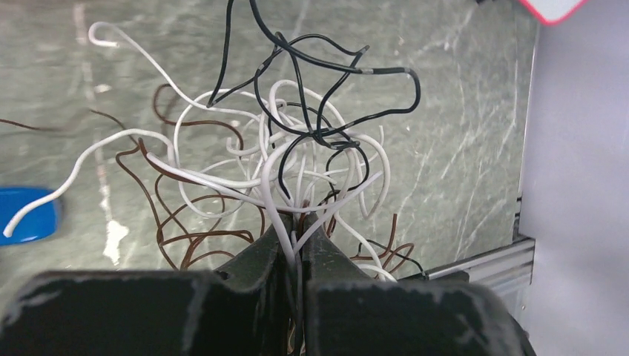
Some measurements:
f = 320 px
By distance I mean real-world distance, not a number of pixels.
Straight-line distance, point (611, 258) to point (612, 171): 13.6 cm.
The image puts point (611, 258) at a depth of 49.5 cm.
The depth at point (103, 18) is 25.3 cm.
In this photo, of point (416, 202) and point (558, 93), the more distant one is point (558, 93).
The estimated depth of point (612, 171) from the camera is 48.2 cm.
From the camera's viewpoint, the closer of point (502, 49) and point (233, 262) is point (233, 262).
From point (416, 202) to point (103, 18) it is 39.8 cm.
